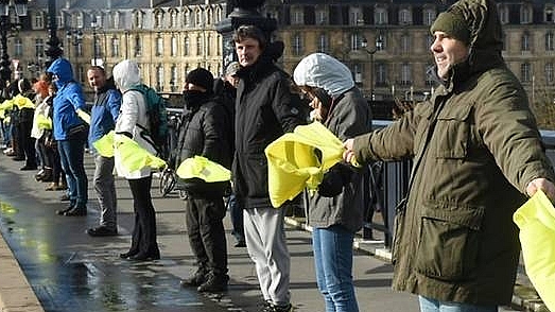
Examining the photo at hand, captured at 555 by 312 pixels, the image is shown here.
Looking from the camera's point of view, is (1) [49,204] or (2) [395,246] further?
(1) [49,204]

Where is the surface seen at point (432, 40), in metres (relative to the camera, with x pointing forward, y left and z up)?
(4.76, -0.66, 0.49)

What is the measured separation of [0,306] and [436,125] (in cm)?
511

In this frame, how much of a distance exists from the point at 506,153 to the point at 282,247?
346 cm

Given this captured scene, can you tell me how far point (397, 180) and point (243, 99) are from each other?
3085 millimetres

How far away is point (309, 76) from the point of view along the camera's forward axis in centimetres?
630

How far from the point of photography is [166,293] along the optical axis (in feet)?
29.4

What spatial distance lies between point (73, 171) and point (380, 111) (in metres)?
51.3

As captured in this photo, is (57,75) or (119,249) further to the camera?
(57,75)

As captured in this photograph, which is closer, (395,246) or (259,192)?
(395,246)

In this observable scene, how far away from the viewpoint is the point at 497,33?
4373 millimetres

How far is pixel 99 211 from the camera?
47.5 ft

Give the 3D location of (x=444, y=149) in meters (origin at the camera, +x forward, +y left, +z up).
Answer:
(4.38, -0.65, 0.03)

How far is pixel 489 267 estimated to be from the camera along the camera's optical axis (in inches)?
170

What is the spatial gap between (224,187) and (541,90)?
4251 centimetres

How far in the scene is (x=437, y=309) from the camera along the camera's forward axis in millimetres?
4538

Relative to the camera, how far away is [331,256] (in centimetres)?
625

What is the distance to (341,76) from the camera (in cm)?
629

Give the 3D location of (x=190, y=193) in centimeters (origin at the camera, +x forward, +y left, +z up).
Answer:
(857, 66, -29)

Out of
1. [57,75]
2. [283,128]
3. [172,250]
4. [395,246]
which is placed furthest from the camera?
[57,75]

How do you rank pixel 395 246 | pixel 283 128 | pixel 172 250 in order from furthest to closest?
pixel 172 250 → pixel 283 128 → pixel 395 246

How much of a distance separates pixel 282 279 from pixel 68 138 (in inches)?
271

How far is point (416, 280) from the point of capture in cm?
452
